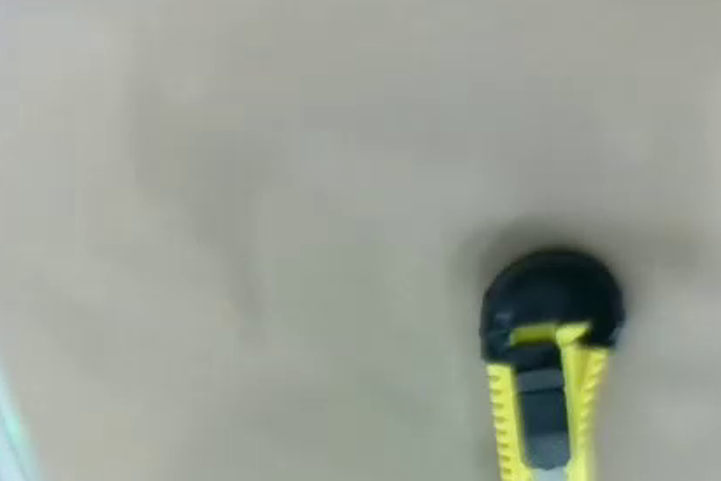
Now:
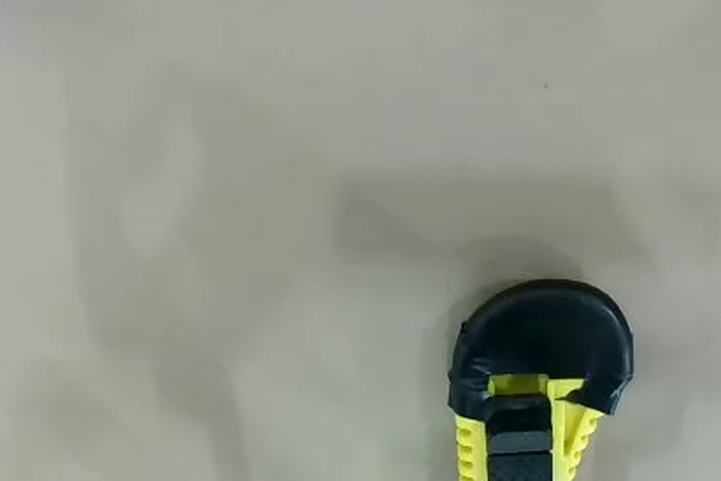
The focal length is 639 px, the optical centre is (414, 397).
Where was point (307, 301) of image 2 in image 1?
[365, 281]
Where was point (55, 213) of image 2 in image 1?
[159, 223]
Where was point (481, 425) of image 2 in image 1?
[507, 370]
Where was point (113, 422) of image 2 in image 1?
[208, 393]
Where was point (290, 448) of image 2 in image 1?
[356, 405]
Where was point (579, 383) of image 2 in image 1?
[582, 330]
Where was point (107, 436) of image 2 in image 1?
[203, 406]
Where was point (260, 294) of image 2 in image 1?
[327, 278]
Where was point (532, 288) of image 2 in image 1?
[537, 255]
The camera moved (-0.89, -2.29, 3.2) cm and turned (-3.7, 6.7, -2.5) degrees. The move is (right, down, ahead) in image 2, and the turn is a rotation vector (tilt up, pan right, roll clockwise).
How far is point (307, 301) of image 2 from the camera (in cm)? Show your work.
In image 1: (365, 281)
Lens distortion: small
Without the rotation = (365, 281) rotated by (3.7, -6.7, 2.5) degrees = (294, 232)
Parallax in y = 232 - 301 = -69 px
Pixels from centre = 232 - 397 = -165 px
Depth = (focal length * move down - pixels from centre * move ahead) / parallax = (639 * (-2.29) - (-165) * 3.2) / (-69) = (-1463.31 - (-528)) / (-69) = -935.31 / (-69) = 13.6 cm
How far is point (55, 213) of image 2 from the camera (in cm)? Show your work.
In image 1: (159, 223)
Lens distortion: too large to triangulate
Depth ≈ 13.0 cm
